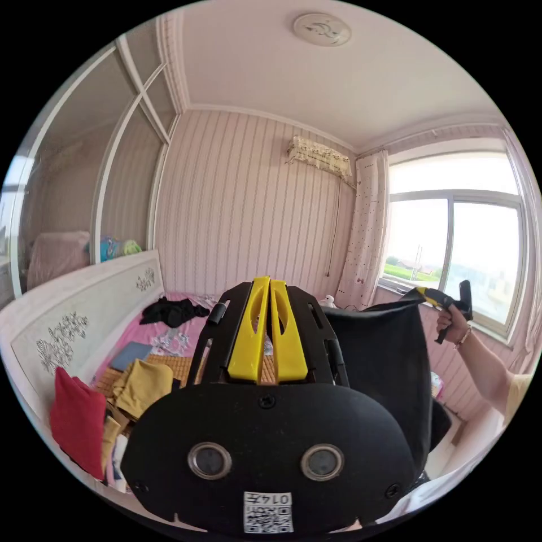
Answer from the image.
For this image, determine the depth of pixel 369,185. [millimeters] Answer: about 2094 mm
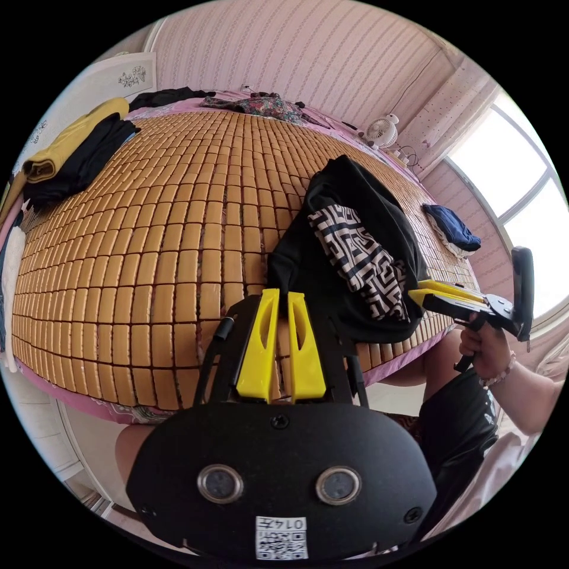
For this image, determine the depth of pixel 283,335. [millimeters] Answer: about 180 mm
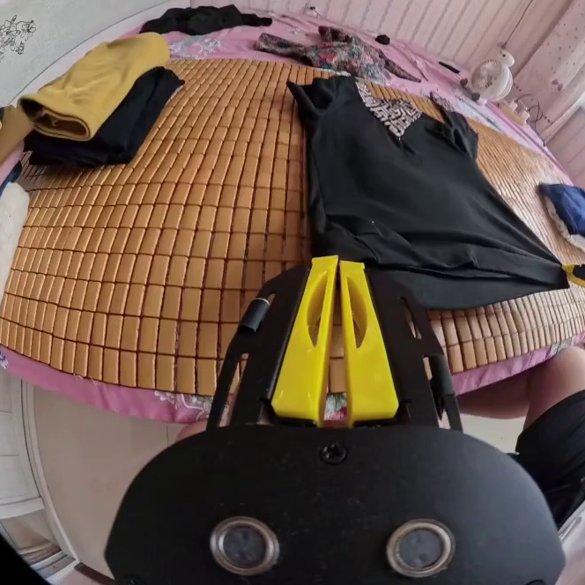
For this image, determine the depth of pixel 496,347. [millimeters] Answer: about 325 mm
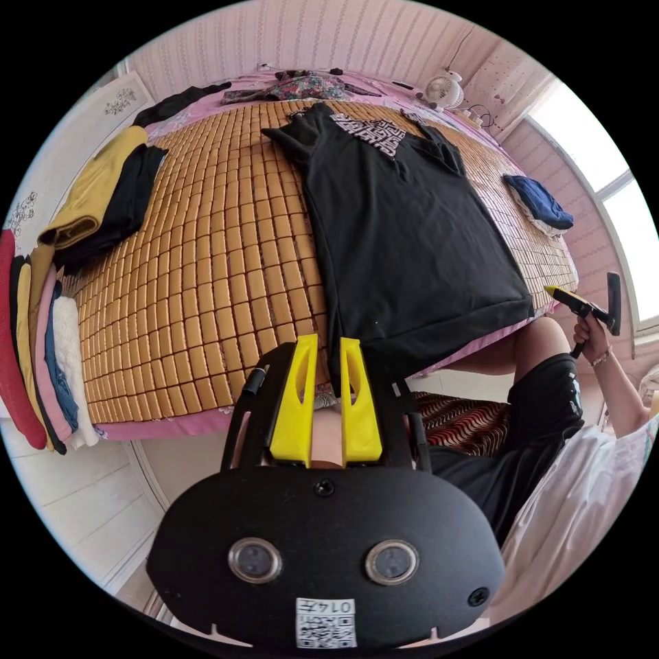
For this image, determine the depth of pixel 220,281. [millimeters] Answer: about 250 mm
